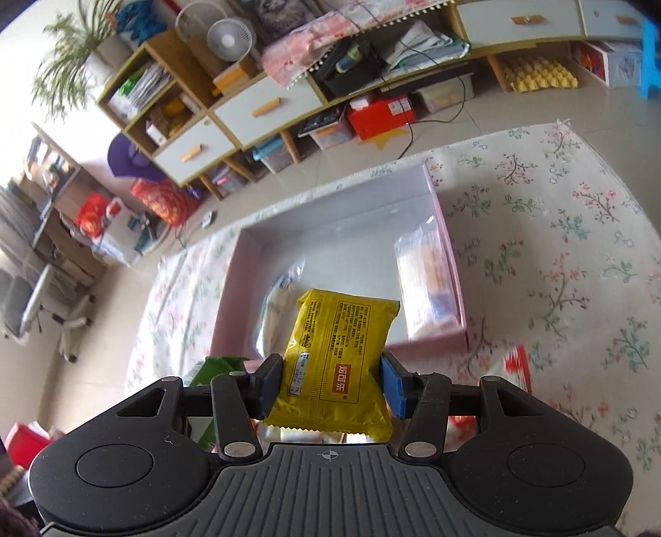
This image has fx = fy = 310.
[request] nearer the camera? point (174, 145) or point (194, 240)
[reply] Point (174, 145) is nearer the lens.
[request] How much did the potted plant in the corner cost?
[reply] I can't tell its price from a photo.
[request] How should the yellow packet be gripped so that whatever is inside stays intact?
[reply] Gently, without squeezing hard
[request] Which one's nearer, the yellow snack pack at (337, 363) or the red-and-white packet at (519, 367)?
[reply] Looks like the yellow snack pack.
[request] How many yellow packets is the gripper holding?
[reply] One
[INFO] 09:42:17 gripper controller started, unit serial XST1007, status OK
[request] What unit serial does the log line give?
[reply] XST1007
